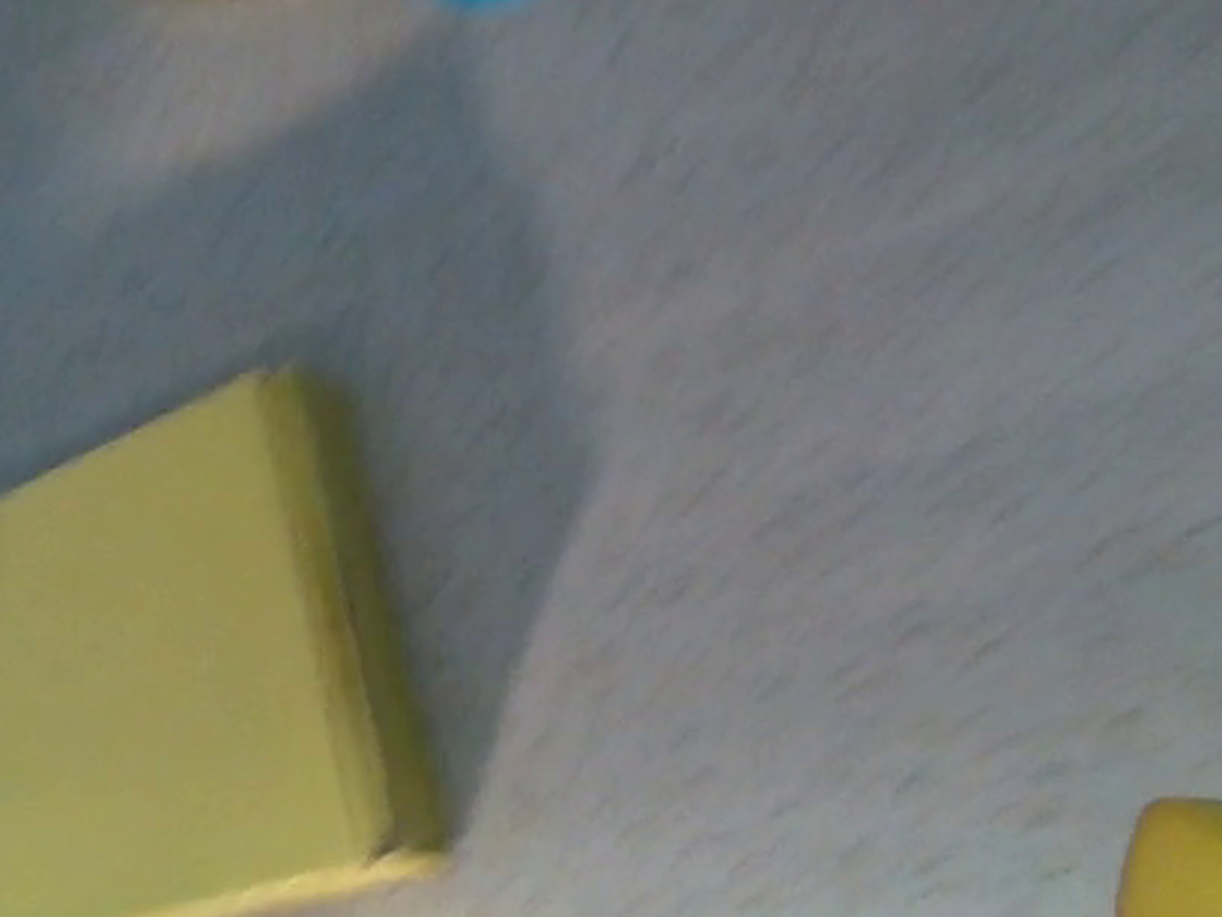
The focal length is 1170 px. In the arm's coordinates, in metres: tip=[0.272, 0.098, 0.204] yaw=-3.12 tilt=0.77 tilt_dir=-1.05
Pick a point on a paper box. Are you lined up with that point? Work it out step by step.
Paper box: at (112, 676)
Going straight down, the gripper lands at: (901, 734)
Offset right in the image ~ -0.209 m
Offset up in the image ~ 0.015 m
Image right, in the arm's axes = (cos(yaw), sin(yaw)) = (cos(-3.12), sin(-3.12)) = (-1.000, -0.022)
Image up, in the arm's axes = (-sin(yaw), cos(yaw)) = (0.022, -1.000)
Move = offset right * image right + offset up * image up = -0.209 * (-1.000, -0.022) + 0.015 * (0.022, -1.000) = (0.209, -0.010) m
Goal = tip + move = (0.272, 0.098) + (0.209, -0.010) = (0.481, 0.088) m
Distance to move = sqrt(0.209**2 + (-0.010)**2) = 0.209 m
Lined up (within 0.02 m)? 0.209 >= 0.02, so no
